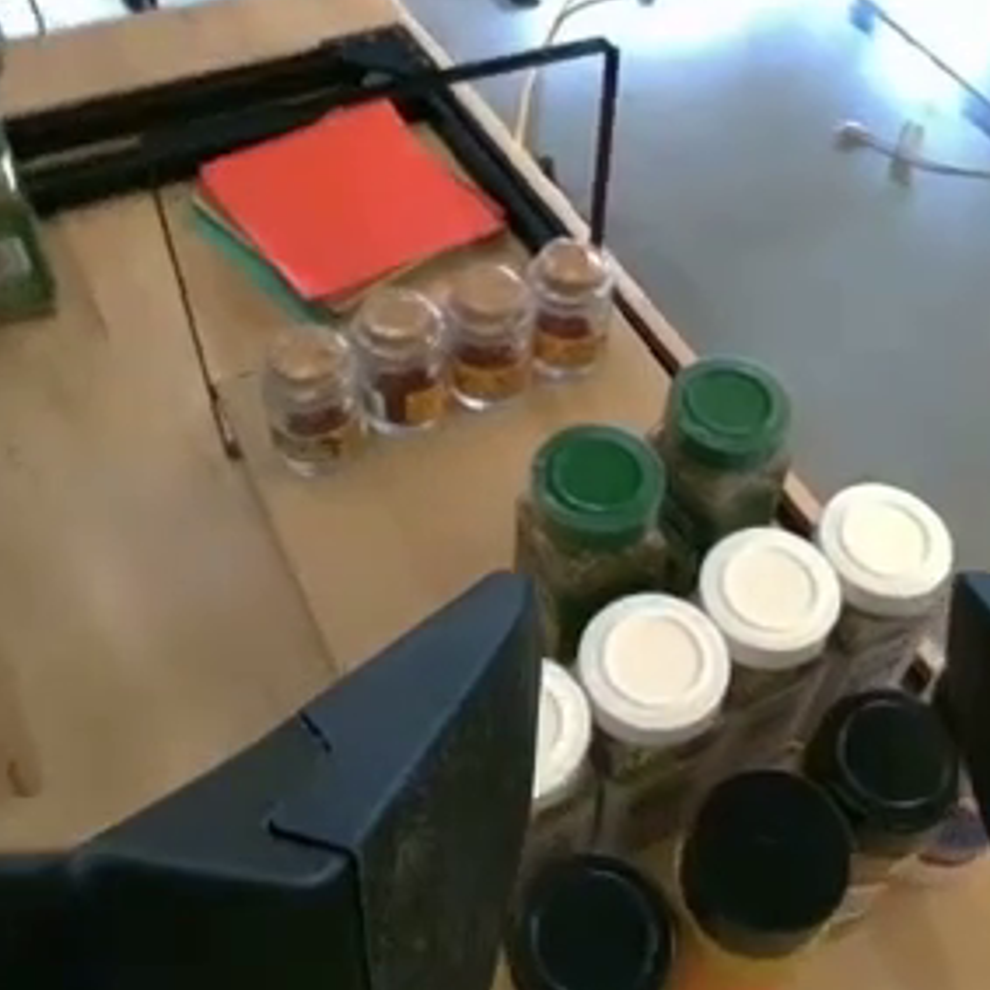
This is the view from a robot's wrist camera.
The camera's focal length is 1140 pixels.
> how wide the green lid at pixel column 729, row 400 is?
Somewhere near 4.3 centimeters.
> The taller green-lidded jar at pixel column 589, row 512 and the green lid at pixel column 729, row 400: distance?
I get 7.0 centimeters.
